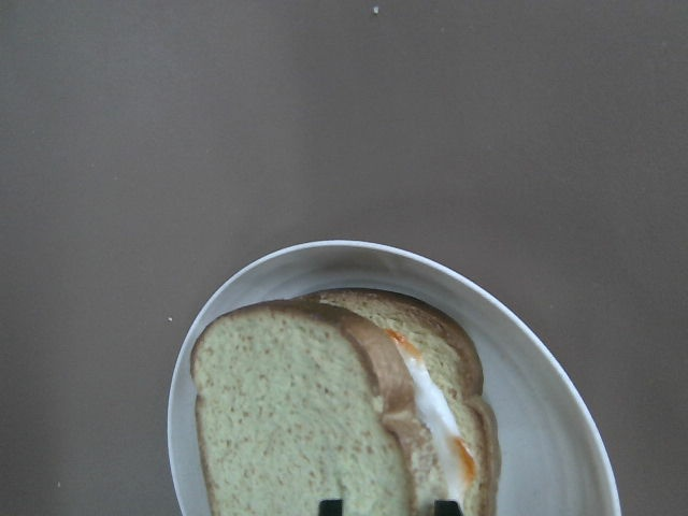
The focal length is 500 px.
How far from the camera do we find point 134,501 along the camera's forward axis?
0.308 m

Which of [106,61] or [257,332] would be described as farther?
[106,61]

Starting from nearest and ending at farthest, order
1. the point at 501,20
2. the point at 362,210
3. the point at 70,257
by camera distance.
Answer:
the point at 501,20 → the point at 362,210 → the point at 70,257

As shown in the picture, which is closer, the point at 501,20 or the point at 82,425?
the point at 501,20

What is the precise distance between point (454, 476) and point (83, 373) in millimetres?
254

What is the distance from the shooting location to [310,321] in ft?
0.549

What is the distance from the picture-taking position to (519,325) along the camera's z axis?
0.169 m

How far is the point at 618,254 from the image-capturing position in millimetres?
174

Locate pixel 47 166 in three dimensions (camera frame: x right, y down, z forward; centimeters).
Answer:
(-19.2, -5.8, 32.0)

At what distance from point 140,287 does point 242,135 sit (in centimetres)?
11.2

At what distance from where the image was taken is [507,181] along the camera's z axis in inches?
7.46

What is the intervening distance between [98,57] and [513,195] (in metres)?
0.249

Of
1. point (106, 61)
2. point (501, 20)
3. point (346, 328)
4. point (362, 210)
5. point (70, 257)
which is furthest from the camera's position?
point (70, 257)

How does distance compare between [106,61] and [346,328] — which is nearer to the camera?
[346,328]

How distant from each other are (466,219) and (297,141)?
8.7 cm

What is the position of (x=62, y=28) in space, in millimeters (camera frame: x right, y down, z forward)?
(-173, -139, 302)

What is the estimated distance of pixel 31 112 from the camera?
32.3cm

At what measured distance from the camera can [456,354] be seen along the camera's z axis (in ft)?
0.598

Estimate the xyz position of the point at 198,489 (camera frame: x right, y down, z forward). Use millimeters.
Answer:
(-74, 117, 249)

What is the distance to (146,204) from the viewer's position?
0.280m

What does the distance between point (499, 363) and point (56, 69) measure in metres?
0.309

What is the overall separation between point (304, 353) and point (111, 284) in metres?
0.184

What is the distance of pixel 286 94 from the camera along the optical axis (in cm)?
23.2
